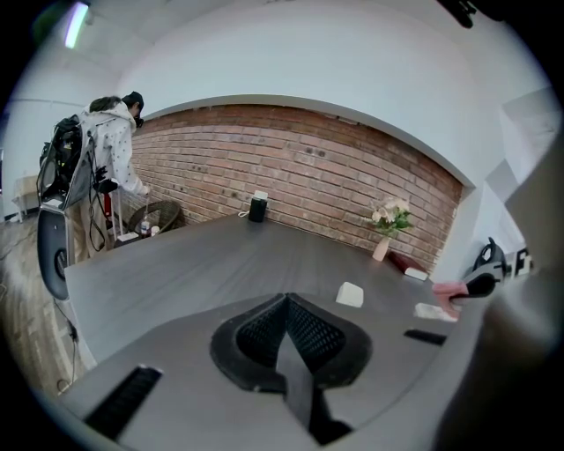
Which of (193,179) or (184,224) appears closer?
(193,179)

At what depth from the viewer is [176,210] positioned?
0.815 m

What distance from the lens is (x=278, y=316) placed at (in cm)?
9.1

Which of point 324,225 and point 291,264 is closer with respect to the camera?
point 291,264

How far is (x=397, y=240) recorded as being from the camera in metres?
0.670

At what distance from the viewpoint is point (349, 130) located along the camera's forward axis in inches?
23.62

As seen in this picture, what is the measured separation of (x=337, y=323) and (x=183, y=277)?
27.4cm

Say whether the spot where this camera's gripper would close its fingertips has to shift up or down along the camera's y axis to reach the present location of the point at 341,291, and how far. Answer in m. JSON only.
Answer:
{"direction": "down", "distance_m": 0.084}

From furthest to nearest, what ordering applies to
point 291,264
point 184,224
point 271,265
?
point 184,224 → point 291,264 → point 271,265

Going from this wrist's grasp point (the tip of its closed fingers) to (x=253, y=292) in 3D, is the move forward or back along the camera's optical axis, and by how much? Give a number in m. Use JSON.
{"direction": "forward", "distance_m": 0.128}

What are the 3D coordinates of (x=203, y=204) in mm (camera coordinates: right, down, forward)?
(-590, -158, 864)

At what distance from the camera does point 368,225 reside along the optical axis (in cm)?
69.2

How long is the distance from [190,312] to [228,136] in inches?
37.41

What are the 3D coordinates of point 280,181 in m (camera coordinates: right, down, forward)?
(-0.023, -0.257, 0.736)

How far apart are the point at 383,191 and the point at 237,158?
2.931 feet

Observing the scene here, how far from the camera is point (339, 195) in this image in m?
0.691

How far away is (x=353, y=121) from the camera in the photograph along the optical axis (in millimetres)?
579

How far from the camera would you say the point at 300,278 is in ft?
1.055

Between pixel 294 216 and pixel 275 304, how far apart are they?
68.7 centimetres

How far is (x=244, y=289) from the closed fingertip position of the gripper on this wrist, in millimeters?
170

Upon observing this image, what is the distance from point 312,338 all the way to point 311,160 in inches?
29.96

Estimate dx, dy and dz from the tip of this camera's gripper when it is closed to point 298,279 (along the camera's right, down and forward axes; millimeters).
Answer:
(26, 80, 207)

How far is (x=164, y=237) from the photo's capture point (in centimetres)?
29.9

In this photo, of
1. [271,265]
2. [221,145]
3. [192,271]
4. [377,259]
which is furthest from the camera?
[221,145]

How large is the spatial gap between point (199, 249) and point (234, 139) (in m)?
0.751

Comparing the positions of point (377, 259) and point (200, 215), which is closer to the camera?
point (377, 259)

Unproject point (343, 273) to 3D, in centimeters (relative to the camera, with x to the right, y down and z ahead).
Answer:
(19.0, 15.4, 39.8)
